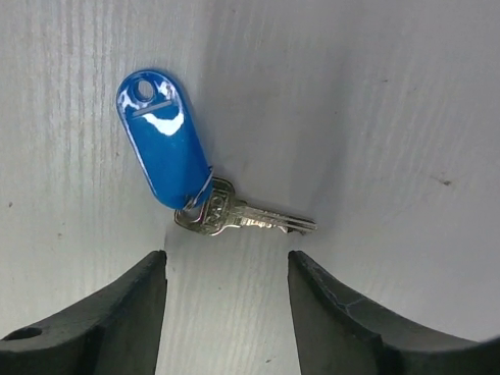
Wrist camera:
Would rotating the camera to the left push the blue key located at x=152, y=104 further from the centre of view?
no
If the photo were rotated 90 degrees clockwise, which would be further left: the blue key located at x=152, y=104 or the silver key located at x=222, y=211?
the silver key
